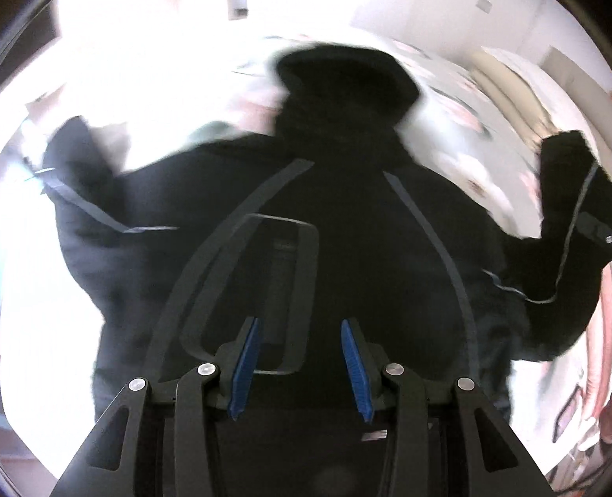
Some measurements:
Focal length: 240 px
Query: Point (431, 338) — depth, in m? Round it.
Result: ~0.23 m
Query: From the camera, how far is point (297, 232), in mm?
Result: ~273 mm
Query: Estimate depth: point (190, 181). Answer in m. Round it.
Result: ~0.29 m
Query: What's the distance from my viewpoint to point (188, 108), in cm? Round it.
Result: ~37 cm
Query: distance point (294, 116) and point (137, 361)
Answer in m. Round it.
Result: ~0.41 m
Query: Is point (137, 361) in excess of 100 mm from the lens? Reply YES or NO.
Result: YES
